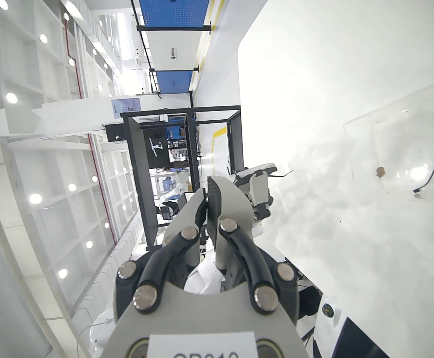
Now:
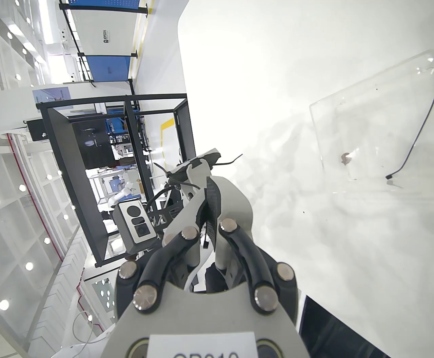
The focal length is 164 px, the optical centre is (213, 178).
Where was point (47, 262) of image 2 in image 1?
[103, 243]
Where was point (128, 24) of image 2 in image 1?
[193, 41]
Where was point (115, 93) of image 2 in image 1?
[179, 105]
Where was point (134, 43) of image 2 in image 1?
[196, 58]
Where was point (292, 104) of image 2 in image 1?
[334, 121]
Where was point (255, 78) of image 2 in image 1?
[301, 97]
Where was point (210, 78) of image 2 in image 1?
[262, 96]
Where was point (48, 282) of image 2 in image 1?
[102, 261]
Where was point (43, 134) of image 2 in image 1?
[116, 136]
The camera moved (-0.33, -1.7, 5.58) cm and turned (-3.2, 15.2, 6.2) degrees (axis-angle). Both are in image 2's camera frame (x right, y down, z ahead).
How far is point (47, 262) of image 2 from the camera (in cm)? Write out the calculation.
In image 1: (103, 243)
Lens distortion: too large to triangulate
Estimated depth ≈ 360.1 cm
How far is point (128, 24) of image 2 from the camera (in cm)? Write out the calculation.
In image 1: (193, 41)
Lens distortion: too large to triangulate
Estimated depth ≈ 223.8 cm
